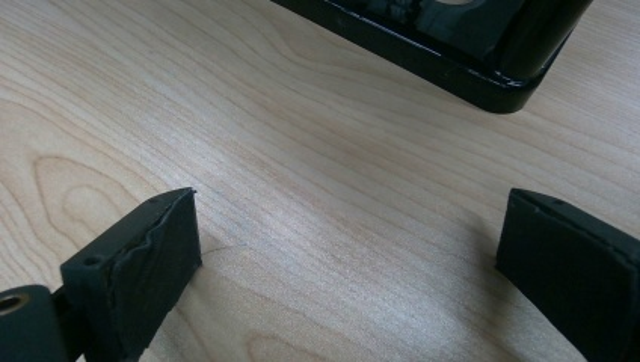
Input: The point at (509, 227) — depth? Answer in centimeters. No need to be exact.
Output: The point at (509, 227) has a depth from the camera of 8 cm.
Input: Checking: how far is the point at (43, 237) from my camera right now? Answer in centimeters. No need to be exact.
Output: The estimated depth of the point at (43, 237) from the camera is 10 cm.
Input: distance from camera to the point at (62, 193)? Answer in centimeters. No need to be exact.
Output: From the viewpoint of this photo, the point at (62, 193) is 11 cm away.
Input: Given the point at (424, 92) and the point at (154, 287), return the one farther from the camera.
Output: Seen from the camera, of the point at (424, 92) and the point at (154, 287) the further one is the point at (424, 92).
Input: Estimate how far from the lens the point at (541, 124) is. Answer in centimeters. No need to be exact.
Output: From the look of it, the point at (541, 124) is 12 cm from the camera.
